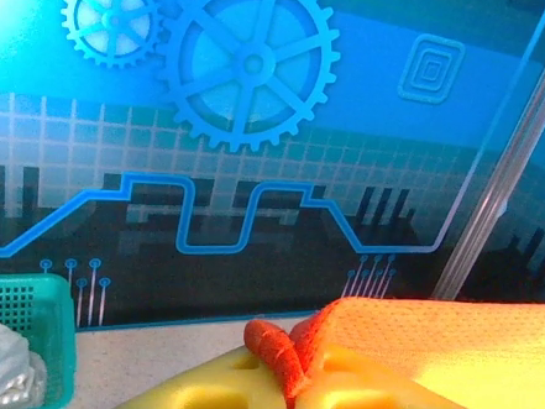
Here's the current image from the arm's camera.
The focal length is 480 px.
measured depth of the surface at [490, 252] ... 106 cm
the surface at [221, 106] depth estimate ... 74 cm
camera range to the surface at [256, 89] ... 74 cm
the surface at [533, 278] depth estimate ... 96 cm
